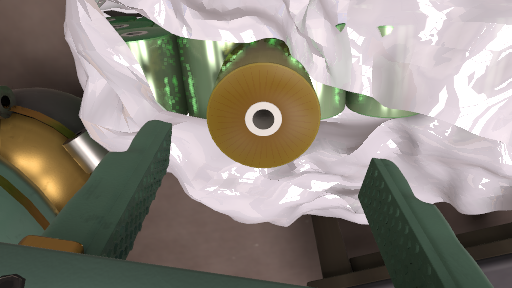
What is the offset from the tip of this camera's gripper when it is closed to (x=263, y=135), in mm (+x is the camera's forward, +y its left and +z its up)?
(44, 1, 12)

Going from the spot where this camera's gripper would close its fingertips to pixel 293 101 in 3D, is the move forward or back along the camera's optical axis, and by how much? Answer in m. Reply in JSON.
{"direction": "forward", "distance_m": 0.035}

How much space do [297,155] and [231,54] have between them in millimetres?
76

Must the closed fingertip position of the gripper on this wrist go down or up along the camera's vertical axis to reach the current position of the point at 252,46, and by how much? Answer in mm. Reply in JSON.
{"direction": "up", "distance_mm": 64}

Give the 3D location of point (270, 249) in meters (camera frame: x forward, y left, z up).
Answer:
(0.526, -0.021, -0.150)

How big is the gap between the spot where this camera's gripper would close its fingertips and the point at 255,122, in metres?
0.050

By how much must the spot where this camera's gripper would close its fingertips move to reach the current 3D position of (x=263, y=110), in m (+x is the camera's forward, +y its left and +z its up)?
(0.067, 0.001, 0.027)

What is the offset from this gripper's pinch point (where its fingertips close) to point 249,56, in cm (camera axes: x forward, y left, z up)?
(4.1, 0.9, 5.3)

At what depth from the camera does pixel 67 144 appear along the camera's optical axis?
30.6 cm

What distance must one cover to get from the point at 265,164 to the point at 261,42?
75 mm

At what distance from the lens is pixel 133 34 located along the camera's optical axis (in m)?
0.271

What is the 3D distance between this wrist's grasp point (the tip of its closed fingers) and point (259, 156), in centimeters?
5.0

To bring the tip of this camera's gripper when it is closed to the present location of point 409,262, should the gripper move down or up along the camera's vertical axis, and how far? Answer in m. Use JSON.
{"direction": "down", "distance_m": 0.027}

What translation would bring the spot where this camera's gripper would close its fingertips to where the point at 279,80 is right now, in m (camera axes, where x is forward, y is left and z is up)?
(0.030, -0.006, 0.039)

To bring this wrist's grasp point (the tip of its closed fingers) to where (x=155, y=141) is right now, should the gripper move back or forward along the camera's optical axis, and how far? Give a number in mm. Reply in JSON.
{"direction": "back", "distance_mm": 23}

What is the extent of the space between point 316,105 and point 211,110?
0.177ft

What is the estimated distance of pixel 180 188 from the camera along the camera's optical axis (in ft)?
1.580

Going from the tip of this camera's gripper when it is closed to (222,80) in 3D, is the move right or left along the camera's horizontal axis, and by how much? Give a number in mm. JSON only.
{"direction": "left", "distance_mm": 22}

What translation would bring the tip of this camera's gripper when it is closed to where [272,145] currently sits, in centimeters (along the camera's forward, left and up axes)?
(4.7, -0.3, 0.6)

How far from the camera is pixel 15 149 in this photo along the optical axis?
300 millimetres
